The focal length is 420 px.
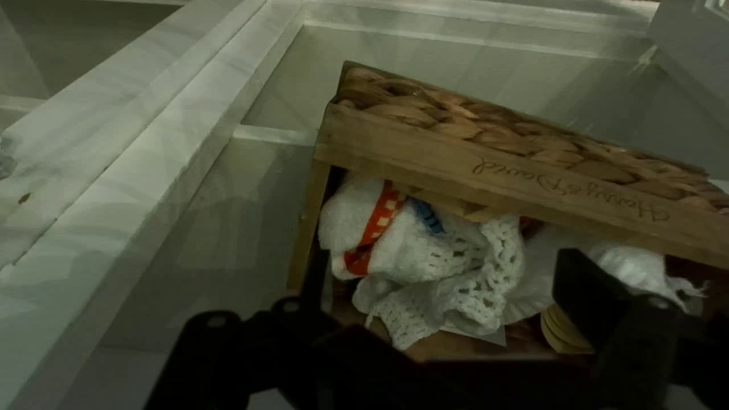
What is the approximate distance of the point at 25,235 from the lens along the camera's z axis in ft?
0.70

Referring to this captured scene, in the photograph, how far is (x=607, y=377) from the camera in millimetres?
79

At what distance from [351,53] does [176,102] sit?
33.5 centimetres

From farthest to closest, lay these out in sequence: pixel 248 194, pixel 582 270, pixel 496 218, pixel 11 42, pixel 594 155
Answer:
pixel 11 42 → pixel 248 194 → pixel 594 155 → pixel 496 218 → pixel 582 270

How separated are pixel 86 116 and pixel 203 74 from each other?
0.12 meters

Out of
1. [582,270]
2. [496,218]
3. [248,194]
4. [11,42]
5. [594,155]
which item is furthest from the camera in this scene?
[11,42]

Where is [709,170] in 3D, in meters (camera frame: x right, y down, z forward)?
(0.386, -0.042, 0.472)

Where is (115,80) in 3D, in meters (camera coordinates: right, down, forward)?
(-0.199, -0.101, 0.331)

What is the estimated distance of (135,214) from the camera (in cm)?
24.0

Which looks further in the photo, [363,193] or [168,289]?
[168,289]

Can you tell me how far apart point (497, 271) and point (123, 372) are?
1.896 ft

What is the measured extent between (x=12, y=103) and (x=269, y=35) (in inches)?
9.84

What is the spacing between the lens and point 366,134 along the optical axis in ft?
0.75

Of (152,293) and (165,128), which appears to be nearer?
(165,128)

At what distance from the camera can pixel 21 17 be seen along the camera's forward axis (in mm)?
599

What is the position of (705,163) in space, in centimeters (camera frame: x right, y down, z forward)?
(38.8, -5.1, 48.0)

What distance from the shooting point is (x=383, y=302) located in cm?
35.2

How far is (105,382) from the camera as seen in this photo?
58.4 cm

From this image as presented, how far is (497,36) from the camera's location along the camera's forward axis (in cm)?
57.1

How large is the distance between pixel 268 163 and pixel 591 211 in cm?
25.8

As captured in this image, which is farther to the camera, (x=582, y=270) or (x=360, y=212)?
(x=360, y=212)

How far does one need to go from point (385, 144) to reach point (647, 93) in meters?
0.55

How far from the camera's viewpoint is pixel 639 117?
61.8cm
